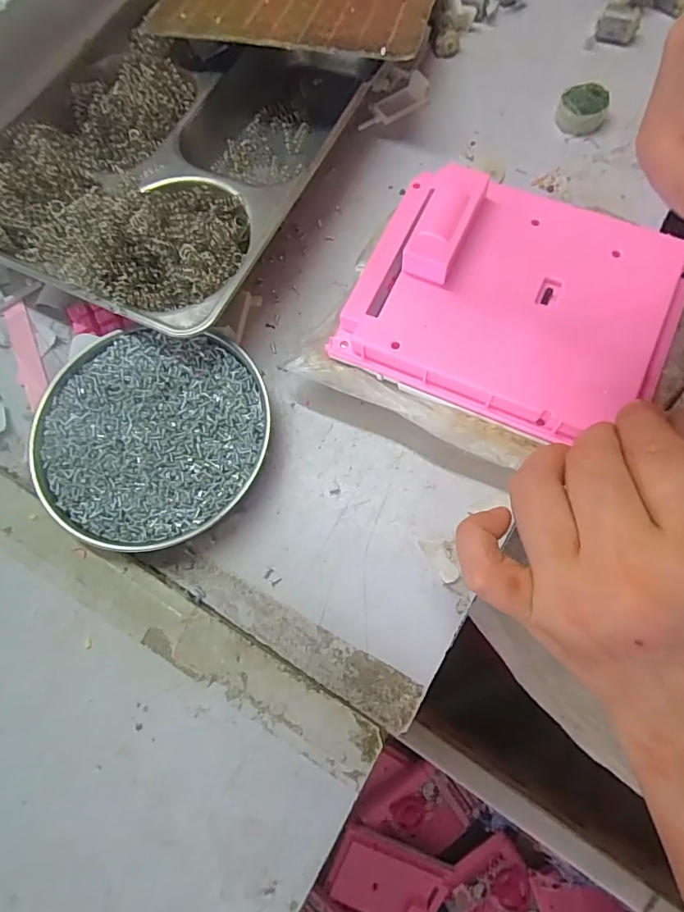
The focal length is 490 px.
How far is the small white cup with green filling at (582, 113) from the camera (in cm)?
34.9
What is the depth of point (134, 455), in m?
0.275
